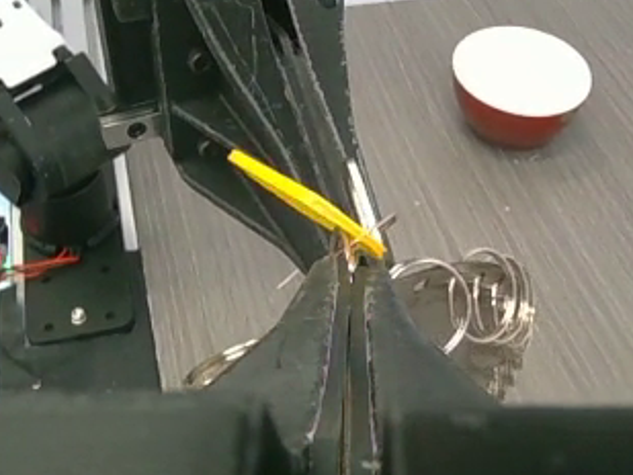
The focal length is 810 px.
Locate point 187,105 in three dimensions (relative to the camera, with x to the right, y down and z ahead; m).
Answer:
(-0.038, -0.039, 0.237)

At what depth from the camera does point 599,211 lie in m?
0.63

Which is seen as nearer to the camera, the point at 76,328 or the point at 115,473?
the point at 115,473

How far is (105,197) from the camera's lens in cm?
57.4

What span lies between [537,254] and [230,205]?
0.41 metres

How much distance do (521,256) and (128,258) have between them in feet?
0.96

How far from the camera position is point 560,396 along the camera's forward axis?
531mm

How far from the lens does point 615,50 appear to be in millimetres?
768

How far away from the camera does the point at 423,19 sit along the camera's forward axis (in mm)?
787

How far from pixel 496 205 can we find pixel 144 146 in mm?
291

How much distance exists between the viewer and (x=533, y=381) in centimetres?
53.7

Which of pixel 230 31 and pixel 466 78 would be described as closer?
pixel 230 31

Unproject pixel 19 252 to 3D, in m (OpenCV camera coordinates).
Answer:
(-0.213, 0.010, 0.593)

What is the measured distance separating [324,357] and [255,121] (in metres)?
0.13

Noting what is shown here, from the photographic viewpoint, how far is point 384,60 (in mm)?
745

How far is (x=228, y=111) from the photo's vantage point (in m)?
0.23

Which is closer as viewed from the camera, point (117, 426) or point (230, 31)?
point (117, 426)

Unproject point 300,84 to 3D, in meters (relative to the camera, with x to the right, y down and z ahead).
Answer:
(-0.004, -0.040, 0.209)

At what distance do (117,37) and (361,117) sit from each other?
480 mm

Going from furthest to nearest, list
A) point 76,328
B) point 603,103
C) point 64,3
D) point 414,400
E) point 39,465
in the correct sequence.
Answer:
1. point 64,3
2. point 603,103
3. point 76,328
4. point 414,400
5. point 39,465

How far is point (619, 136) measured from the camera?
0.69 m

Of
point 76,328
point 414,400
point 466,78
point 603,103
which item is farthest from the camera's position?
point 603,103

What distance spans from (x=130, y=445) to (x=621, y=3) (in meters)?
0.89
